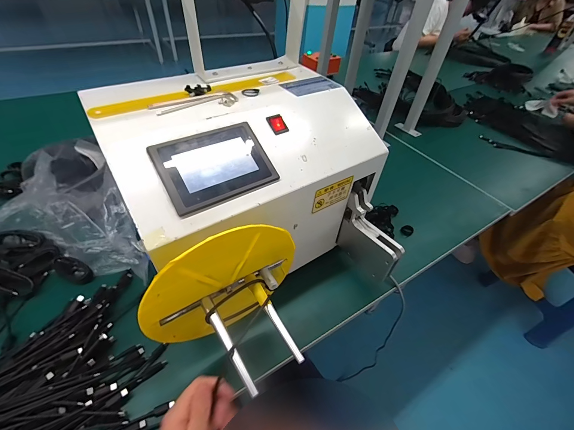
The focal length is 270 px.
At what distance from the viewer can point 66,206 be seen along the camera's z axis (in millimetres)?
480

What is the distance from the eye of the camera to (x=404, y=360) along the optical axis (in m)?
1.340

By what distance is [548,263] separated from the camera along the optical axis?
1050mm

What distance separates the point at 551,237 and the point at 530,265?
0.536ft

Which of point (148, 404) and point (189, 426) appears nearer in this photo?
point (189, 426)

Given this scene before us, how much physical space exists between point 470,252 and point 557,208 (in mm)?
458

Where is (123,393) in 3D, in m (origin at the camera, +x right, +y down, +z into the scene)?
(-0.226, 0.248, 0.377)

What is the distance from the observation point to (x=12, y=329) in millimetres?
421

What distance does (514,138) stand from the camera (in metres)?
0.999

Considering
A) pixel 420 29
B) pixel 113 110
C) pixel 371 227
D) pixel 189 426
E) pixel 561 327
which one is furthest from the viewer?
pixel 561 327

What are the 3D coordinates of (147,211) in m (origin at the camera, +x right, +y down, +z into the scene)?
(-0.157, -0.004, 0.307)

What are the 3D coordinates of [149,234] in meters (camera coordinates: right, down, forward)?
(-0.150, 0.021, 0.298)

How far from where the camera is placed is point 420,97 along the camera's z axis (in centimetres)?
89.2

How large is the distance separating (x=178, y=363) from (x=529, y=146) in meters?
1.223

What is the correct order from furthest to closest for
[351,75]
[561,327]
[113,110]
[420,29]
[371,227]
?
[561,327] > [351,75] > [420,29] > [371,227] > [113,110]

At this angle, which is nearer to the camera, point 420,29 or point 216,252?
point 216,252

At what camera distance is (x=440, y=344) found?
1334 mm

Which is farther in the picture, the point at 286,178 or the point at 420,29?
the point at 420,29

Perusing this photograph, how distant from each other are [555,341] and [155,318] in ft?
5.406

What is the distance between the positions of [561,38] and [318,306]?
8.242ft

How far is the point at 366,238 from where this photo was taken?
0.484 meters

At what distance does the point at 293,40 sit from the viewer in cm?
50.7

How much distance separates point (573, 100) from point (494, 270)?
30.52 inches
